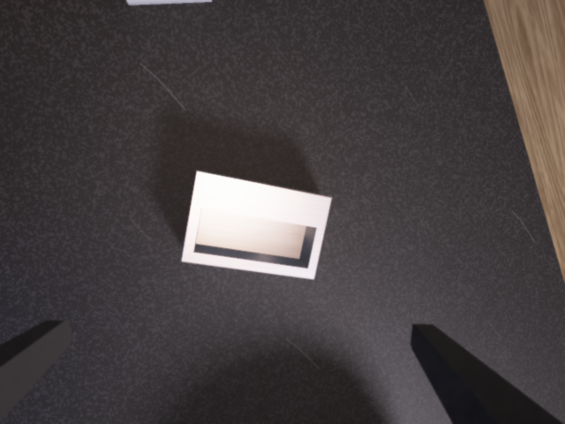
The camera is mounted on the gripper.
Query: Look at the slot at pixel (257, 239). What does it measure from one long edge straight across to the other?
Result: 1 inch
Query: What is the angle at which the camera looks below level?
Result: 76°
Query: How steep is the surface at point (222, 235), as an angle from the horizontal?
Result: 0°
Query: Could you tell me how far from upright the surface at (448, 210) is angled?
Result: 90°
